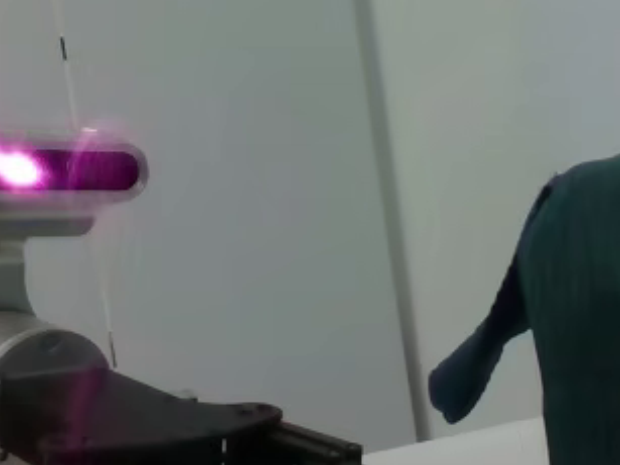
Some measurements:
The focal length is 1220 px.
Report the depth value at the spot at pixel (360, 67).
1.55 m
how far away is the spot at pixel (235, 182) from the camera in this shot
1.53 m
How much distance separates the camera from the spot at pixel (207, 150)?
1.52 m
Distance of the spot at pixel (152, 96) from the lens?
1.51 m
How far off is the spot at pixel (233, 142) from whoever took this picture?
1.53 m
